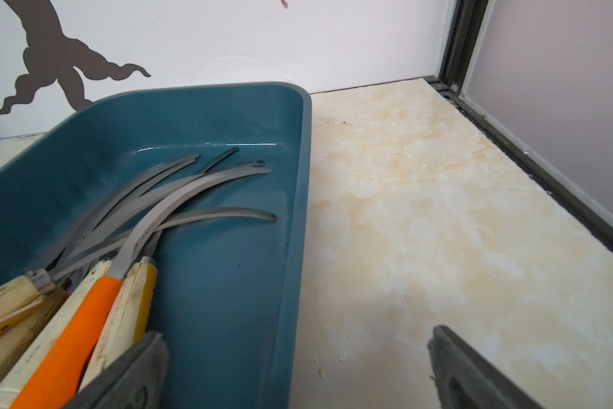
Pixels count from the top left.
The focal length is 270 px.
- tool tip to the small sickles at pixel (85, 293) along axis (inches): 2.7
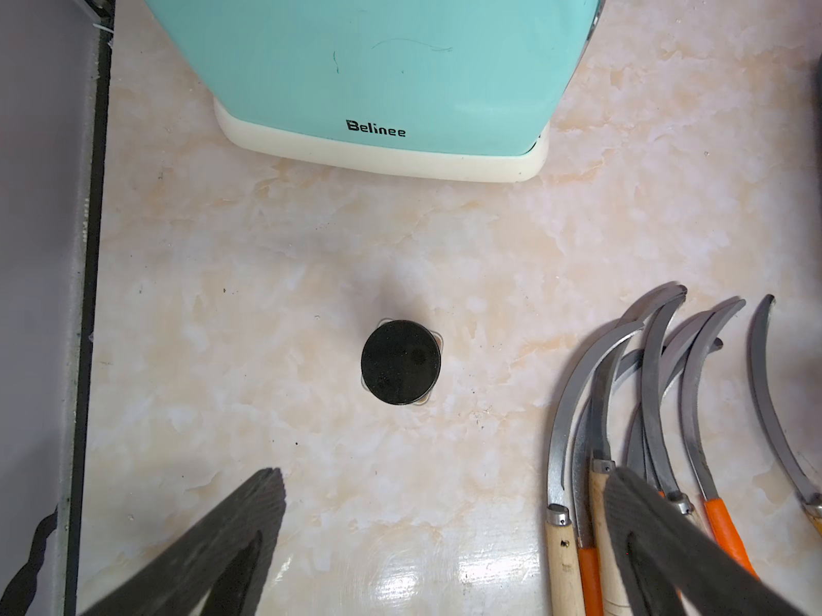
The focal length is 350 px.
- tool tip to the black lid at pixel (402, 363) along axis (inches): 3.3
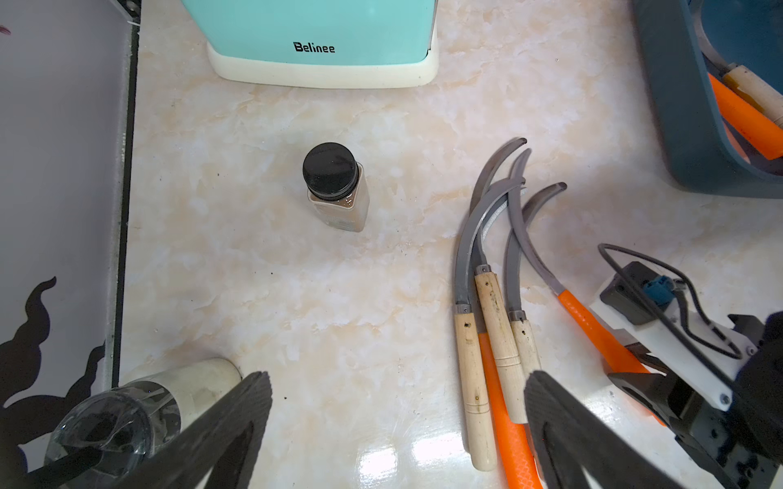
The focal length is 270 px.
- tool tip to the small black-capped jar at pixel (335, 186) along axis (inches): 5.5
